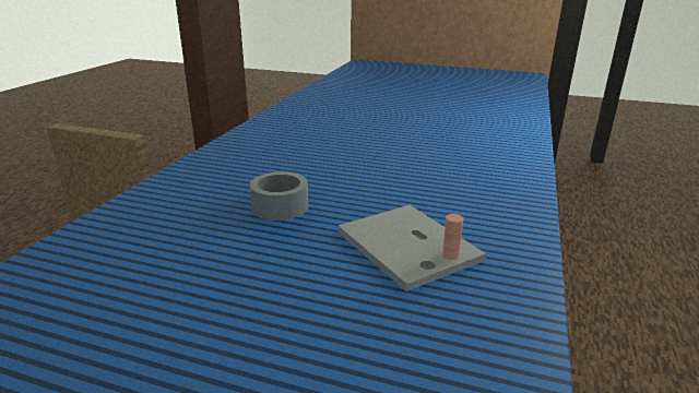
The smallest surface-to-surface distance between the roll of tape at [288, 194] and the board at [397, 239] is 8.8cm.
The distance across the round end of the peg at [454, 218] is 2.5cm.
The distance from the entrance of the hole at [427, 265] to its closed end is 1.0cm.
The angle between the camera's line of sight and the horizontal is 26°.
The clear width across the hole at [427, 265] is 2.3cm.
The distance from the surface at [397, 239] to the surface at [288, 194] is 20.0cm.
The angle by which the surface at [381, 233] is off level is 0°.
